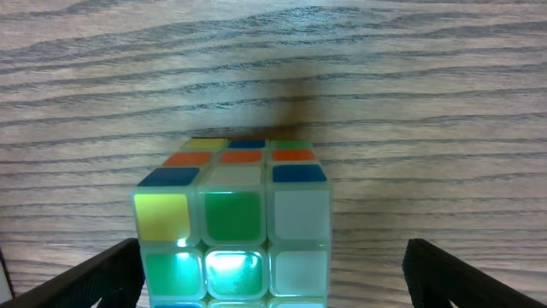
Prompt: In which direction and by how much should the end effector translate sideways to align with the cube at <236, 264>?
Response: left: 1.0 cm

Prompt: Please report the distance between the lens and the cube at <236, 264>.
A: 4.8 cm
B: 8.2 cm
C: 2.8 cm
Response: B

